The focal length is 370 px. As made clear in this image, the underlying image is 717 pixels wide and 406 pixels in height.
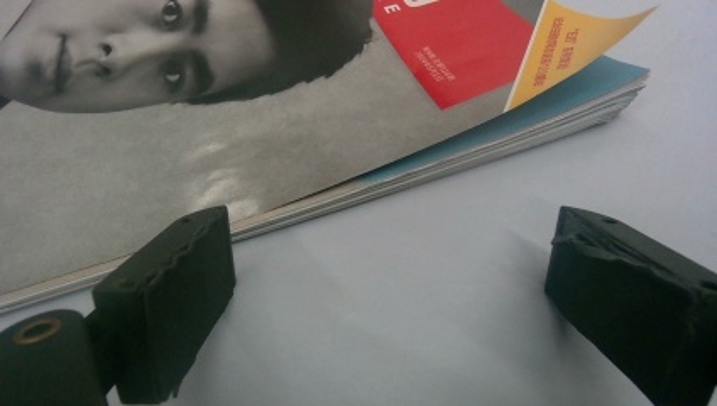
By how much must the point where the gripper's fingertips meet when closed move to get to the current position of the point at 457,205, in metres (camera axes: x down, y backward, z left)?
(-0.006, -0.003, -0.022)

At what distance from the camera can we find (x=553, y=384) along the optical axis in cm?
9.2

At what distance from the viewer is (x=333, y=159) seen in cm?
12.0

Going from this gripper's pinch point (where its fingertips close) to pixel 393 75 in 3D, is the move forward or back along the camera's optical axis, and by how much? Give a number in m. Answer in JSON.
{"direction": "forward", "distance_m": 0.023}

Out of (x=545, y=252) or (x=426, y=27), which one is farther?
(x=426, y=27)

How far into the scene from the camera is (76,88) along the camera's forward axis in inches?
5.46

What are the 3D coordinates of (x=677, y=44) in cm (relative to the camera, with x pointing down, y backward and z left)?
(-6.4, -14.7, -12.9)

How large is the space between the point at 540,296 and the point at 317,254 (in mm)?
64

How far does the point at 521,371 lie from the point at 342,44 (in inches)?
4.97

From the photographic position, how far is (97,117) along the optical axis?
132 millimetres

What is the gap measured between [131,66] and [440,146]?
0.123m

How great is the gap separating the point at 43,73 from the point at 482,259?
6.93 inches

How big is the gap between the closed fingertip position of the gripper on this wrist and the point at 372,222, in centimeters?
0.4

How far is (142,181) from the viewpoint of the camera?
0.392ft

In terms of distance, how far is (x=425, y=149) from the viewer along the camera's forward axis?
0.390ft

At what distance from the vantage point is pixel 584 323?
0.245 ft

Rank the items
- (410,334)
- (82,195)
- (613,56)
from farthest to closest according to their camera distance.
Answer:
(613,56) > (82,195) > (410,334)

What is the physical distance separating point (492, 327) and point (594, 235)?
0.125 feet

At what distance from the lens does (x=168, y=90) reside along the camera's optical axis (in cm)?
13.7

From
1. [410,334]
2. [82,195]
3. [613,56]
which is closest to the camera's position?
[410,334]

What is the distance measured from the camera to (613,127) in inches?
5.06

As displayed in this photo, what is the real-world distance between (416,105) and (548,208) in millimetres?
54

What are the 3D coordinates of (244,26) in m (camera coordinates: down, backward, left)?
(-0.073, -0.151, 0.047)

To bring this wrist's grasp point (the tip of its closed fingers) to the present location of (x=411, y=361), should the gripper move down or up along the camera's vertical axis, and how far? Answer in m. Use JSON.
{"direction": "down", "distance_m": 0.034}

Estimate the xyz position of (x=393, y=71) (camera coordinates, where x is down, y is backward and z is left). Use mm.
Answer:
(-48, -136, -13)

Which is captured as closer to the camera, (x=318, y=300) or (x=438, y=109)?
(x=318, y=300)

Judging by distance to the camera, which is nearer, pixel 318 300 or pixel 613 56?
pixel 318 300
